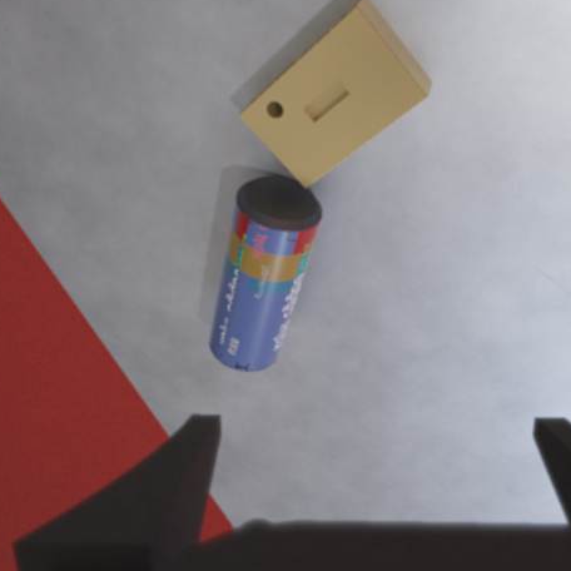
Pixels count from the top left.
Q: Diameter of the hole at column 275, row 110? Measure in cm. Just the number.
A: 1.0
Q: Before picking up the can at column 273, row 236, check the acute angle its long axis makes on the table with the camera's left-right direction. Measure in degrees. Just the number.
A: 77
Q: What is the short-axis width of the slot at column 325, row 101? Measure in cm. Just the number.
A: 1.0
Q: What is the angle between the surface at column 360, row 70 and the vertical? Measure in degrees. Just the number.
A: 90
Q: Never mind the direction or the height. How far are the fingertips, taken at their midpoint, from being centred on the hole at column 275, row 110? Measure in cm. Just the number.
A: 9.9
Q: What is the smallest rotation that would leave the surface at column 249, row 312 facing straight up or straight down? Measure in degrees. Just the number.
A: 5
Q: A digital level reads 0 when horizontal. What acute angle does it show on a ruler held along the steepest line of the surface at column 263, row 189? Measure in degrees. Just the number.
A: 90
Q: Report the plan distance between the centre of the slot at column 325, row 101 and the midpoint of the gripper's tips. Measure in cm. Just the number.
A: 6.9
